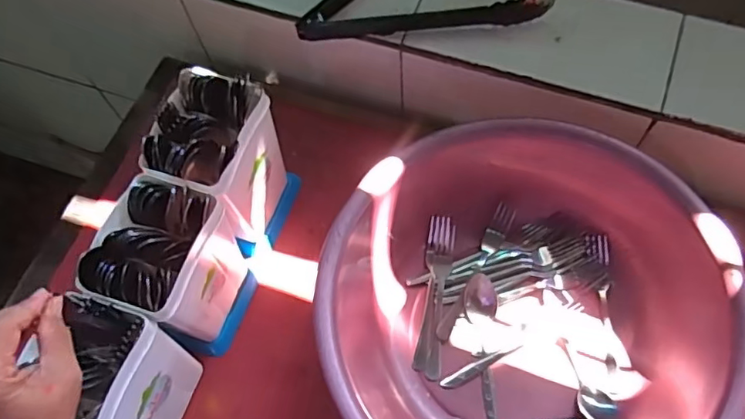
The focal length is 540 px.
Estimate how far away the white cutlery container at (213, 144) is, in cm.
57.8
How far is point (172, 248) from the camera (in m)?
0.497
